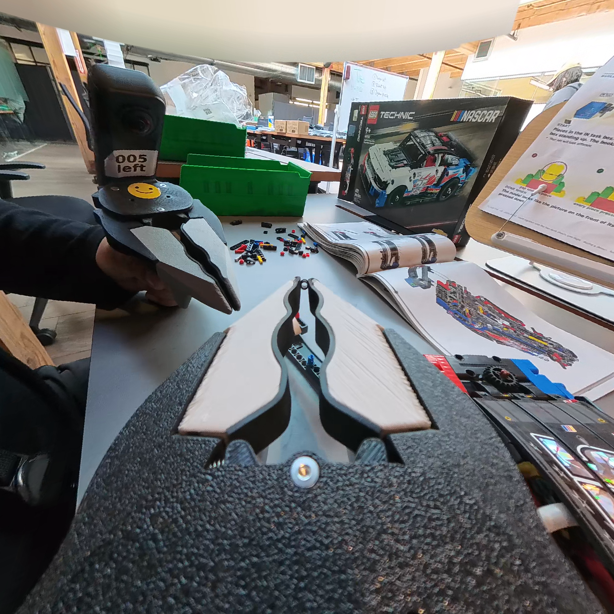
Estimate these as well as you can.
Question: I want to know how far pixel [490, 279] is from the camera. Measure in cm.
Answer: 39.9 cm.

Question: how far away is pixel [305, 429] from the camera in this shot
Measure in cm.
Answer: 19.3 cm.

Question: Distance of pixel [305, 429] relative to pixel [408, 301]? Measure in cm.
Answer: 21.5 cm.

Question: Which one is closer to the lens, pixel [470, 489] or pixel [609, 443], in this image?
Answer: Pixel [470, 489].

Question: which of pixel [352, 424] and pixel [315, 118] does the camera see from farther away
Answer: Pixel [315, 118].

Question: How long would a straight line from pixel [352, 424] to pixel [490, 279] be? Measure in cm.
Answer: 43.5 cm.

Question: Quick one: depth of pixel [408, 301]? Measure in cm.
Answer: 33.1 cm.

